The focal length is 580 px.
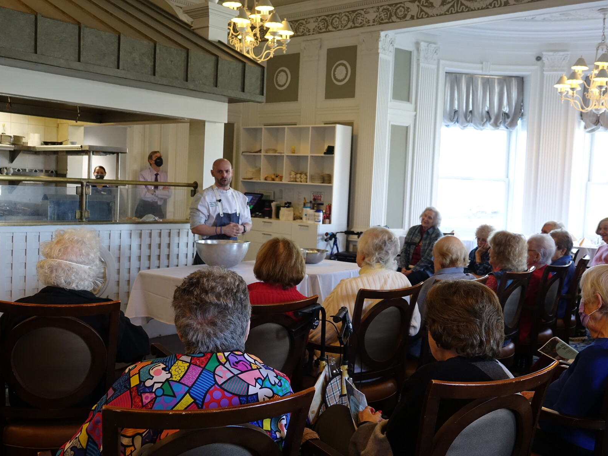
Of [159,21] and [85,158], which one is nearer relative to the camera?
[159,21]

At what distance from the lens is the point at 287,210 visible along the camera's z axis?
8163 millimetres

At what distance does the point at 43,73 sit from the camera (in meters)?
3.98

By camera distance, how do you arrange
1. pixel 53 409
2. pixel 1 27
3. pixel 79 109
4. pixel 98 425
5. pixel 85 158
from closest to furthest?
pixel 98 425 < pixel 53 409 < pixel 1 27 < pixel 79 109 < pixel 85 158

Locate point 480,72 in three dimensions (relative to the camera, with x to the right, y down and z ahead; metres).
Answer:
(2.58, -2.28, 8.40)

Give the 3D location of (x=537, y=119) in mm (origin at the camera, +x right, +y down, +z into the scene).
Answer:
(3368, -1567, 8267)

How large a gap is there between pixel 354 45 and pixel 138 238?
14.8 ft

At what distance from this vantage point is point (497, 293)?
3.30 metres

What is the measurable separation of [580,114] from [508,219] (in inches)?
71.8

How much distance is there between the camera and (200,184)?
16.9ft

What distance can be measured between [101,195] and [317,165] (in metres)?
4.07

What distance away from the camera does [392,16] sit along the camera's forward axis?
292 inches

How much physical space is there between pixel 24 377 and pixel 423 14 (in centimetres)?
650

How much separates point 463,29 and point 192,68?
500 centimetres

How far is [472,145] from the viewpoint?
8.95 meters

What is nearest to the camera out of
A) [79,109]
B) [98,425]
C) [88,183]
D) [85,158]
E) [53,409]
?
[98,425]

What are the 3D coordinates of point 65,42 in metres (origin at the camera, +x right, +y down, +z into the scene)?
(-1.57, -1.22, 3.83)

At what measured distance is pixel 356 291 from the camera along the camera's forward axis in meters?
2.81

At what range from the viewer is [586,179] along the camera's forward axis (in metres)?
8.30

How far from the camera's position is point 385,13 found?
746 centimetres

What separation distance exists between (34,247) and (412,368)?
2.81 m

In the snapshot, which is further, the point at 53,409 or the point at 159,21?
the point at 159,21

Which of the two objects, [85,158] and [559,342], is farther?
[85,158]
